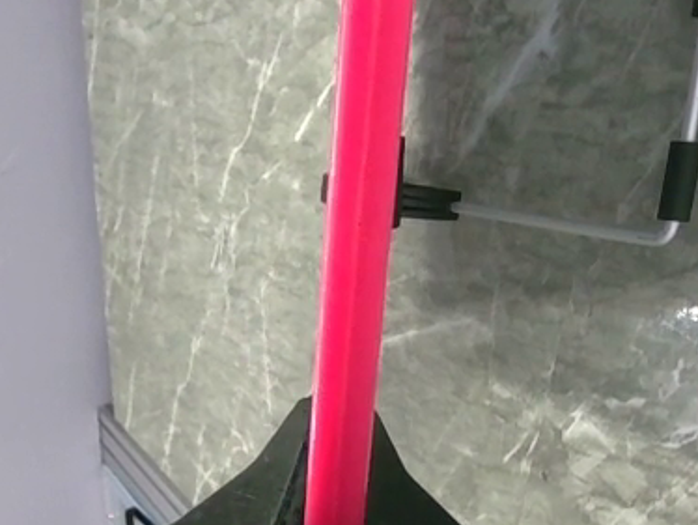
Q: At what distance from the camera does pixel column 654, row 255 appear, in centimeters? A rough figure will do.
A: 27 cm
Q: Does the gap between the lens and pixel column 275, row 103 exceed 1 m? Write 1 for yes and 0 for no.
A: 0
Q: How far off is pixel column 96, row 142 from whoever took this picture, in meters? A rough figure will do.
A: 0.67 m
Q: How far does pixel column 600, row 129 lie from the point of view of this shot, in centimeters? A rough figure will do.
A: 28 cm
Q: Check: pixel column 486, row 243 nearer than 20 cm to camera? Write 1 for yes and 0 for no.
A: 0
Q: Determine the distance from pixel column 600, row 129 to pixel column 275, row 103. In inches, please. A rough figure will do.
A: 9 in
